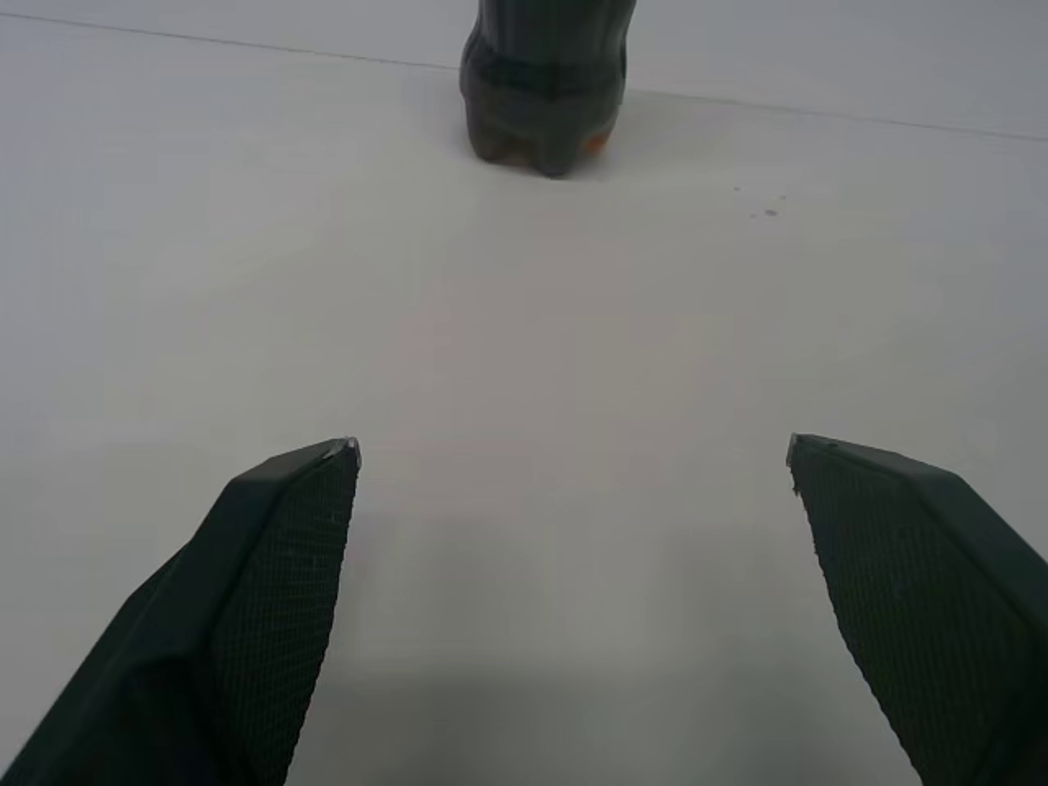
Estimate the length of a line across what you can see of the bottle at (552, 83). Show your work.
True size: about 5.8 cm
Endpoints: (460, 72), (623, 92)
Size in pixels = sqrt((623 - 460)^2 + (92 - 72)^2) = 164 px
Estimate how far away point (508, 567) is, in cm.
12.7
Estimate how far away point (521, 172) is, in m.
0.250
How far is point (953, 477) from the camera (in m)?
0.074
